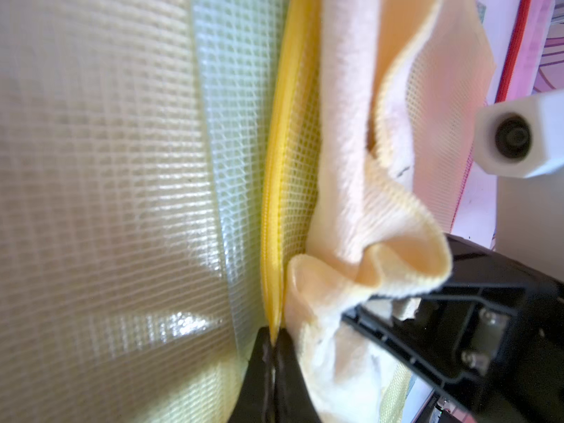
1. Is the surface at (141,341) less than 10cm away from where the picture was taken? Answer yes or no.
Yes.
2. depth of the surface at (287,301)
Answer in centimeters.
It's about 9.1cm away.
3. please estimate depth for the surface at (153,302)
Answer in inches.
It's roughly 2.7in from the lens.
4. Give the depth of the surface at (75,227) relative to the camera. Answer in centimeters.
Estimated at 5.1cm.
